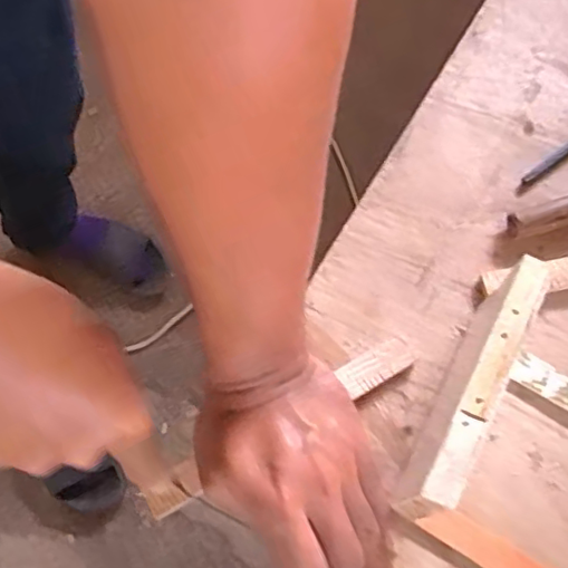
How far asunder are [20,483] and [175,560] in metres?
0.283

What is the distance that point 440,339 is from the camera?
443 mm

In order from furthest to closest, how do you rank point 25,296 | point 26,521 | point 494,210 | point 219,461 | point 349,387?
1. point 26,521
2. point 494,210
3. point 349,387
4. point 219,461
5. point 25,296

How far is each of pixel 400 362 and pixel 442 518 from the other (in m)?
0.100

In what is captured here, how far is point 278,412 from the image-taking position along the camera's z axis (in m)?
0.371

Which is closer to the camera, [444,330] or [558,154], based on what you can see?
[444,330]

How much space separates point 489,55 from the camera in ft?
1.724

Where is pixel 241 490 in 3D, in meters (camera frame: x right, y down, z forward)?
(-0.023, 0.112, 0.354)

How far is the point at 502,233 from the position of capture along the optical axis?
0.467 m

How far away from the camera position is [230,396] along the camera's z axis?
37.4 centimetres

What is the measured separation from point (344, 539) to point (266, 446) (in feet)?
0.223

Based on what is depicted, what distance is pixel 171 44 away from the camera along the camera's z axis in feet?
0.741

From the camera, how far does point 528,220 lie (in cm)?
46.1

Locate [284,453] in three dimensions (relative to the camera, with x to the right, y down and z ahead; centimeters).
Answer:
(0.0, 9.3, 36.1)

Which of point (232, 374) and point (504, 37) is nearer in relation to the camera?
point (232, 374)

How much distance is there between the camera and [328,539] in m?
0.360

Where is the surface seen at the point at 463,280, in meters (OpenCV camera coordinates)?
(0.123, -0.002, 0.457)

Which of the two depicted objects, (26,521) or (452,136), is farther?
(26,521)

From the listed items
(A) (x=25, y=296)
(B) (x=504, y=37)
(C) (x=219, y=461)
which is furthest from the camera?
(B) (x=504, y=37)

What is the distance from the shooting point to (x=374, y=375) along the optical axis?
1.381ft

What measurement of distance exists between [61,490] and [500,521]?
855mm

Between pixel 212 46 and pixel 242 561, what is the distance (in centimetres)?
95.6

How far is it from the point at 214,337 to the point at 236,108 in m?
0.148
